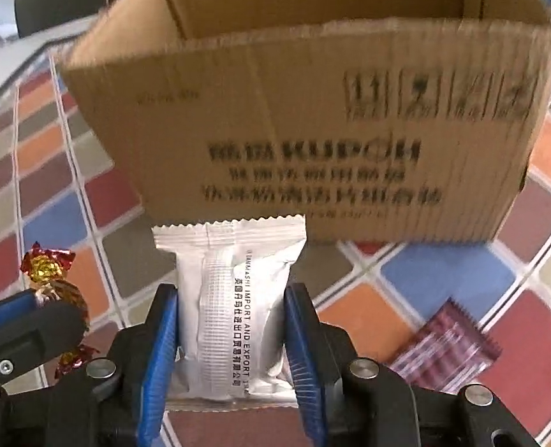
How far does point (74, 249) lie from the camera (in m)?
0.290

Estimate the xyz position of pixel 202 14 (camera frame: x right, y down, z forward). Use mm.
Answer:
(-53, -160, 268)

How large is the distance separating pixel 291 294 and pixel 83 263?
225 mm

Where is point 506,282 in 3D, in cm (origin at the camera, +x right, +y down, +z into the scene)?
(14.2, 3.8, 20.9)

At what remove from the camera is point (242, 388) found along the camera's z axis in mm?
108

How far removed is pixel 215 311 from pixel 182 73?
0.323ft

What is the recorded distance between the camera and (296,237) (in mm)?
127

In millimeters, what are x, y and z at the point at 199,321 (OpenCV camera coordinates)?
(-21, 28, 109)

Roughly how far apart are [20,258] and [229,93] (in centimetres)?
26.2

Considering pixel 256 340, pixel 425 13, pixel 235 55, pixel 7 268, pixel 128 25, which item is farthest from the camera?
pixel 7 268

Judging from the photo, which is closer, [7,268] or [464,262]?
[464,262]

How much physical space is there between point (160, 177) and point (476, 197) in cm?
17.5

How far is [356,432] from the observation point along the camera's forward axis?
2.74 inches

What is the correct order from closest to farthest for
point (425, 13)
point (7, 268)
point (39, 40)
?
point (425, 13) < point (7, 268) < point (39, 40)

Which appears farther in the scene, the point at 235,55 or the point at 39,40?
the point at 39,40

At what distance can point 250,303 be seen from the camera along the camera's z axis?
4.41 inches

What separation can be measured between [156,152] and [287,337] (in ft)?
0.421

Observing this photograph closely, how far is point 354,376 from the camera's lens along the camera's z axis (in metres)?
0.079

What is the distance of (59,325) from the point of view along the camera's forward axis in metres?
0.119

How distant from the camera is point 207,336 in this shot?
0.355 ft

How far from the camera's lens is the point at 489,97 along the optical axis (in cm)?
13.5

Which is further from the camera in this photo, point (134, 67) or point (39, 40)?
point (39, 40)

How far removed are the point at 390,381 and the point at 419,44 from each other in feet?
0.362
